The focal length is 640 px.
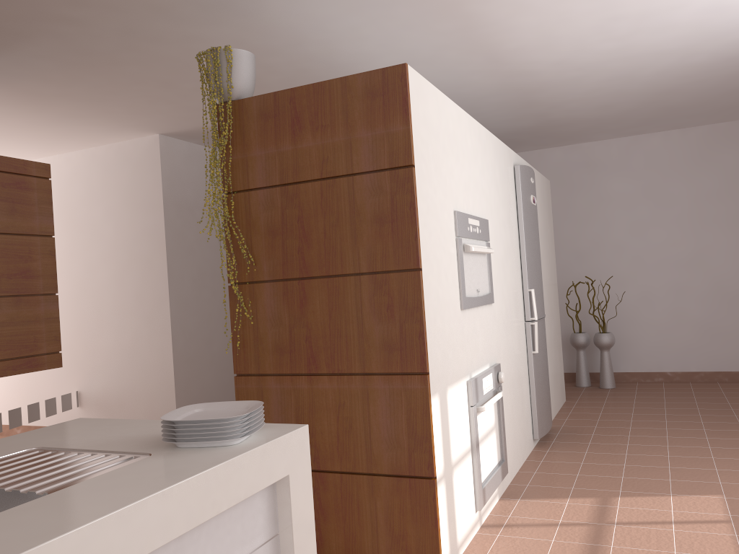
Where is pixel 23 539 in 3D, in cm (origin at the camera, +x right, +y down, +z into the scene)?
(-52, 40, 97)

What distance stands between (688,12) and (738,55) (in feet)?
3.41

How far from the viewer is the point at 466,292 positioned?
9.82 ft

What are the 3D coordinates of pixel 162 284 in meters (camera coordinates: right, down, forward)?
(-1.67, 0.06, 5.17)

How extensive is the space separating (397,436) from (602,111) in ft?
13.2

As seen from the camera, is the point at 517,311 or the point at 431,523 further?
the point at 517,311

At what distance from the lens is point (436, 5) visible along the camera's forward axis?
3128mm

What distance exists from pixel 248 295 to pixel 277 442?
1320 mm

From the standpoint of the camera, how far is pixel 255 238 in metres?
2.76

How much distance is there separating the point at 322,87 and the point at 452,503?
178 centimetres

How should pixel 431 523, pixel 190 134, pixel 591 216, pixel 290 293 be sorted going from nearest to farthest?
pixel 431 523, pixel 290 293, pixel 190 134, pixel 591 216

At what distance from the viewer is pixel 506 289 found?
12.5 ft

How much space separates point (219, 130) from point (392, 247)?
981 millimetres

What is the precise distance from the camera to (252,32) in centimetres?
330

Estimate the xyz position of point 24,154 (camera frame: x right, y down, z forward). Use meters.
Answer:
(-2.98, -1.06, 5.53)

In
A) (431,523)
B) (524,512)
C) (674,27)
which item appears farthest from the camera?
(674,27)

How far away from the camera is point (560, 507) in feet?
10.3

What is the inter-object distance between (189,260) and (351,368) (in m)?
3.21

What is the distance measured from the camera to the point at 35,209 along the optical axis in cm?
367

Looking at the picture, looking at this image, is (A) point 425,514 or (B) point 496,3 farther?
(B) point 496,3

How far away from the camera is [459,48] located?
3731mm

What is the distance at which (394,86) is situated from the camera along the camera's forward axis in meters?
2.49
